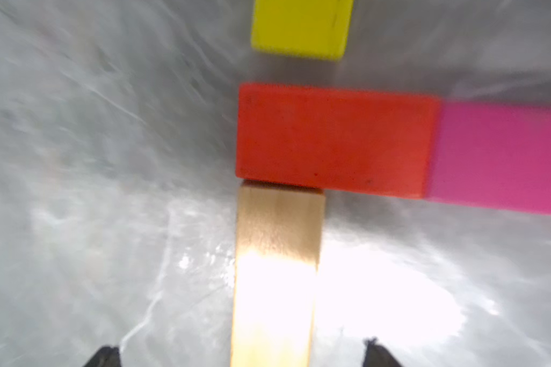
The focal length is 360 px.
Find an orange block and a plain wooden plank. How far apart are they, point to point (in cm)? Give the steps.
Orange block: at (327, 138), depth ~ 11.3 cm
Plain wooden plank: at (281, 214), depth ~ 12.1 cm
Difference across the image ~ 2.7 cm
Depth difference = 12.1 - 11.3 = 0.8 cm
Straight-line distance = sqrt(difference across the image**2 + depth difference**2) = sqrt(2.7**2 + 0.8**2) = 2.8 cm
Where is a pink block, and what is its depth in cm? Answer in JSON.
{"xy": [524, 159], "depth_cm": 10.4}
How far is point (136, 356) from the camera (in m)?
0.162
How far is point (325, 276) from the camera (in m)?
0.137
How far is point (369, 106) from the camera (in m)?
0.108
